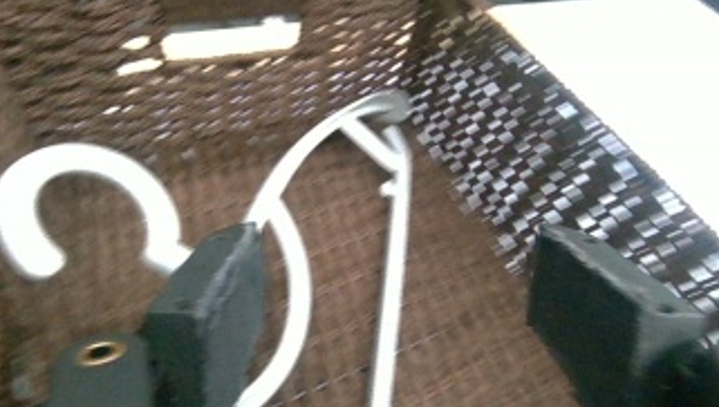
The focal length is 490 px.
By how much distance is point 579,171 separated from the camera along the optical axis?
0.260 metres

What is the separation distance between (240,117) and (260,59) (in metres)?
0.045

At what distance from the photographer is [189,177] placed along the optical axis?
317 millimetres

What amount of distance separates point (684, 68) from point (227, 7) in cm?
52.3

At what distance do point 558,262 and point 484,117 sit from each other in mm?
239

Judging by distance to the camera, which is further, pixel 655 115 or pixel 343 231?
pixel 655 115

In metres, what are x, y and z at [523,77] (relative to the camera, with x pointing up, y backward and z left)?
(0.071, -0.279, -0.092)

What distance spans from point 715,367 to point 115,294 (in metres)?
0.271

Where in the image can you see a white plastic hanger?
(86, 162)

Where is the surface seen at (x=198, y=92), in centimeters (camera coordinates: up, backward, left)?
(6.9, -30.8, 10.2)

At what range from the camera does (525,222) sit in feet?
1.001

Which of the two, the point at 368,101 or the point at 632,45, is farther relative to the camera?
the point at 632,45

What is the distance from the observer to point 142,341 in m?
0.066

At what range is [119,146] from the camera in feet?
1.010

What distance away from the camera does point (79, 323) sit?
0.248 meters

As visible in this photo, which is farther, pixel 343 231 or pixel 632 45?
pixel 632 45

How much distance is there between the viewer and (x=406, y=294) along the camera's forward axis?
0.297 m

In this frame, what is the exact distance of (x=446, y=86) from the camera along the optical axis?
0.340 m
